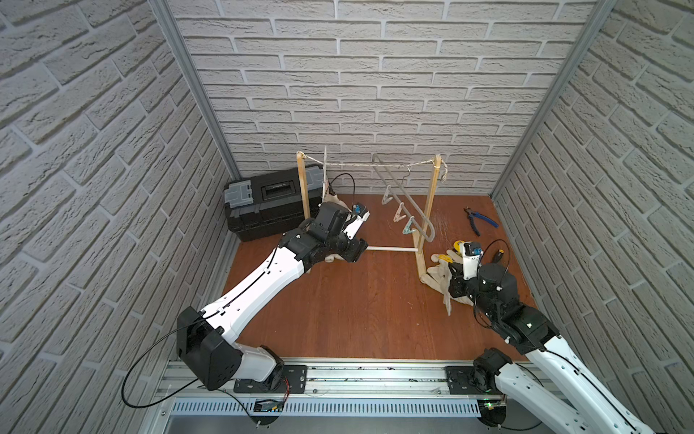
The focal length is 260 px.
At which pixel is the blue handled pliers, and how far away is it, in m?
(471, 215), 1.140 m
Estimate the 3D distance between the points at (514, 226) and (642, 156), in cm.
53.6
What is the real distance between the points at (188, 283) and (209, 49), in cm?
74.0
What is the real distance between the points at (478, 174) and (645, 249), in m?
0.648
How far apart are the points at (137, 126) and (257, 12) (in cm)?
44.5
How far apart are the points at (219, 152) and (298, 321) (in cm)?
72.6
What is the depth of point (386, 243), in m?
1.054
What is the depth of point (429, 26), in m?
0.752
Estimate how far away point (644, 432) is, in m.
0.409
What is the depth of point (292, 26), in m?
0.752
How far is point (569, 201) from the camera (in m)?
0.828
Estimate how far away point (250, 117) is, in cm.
98.2
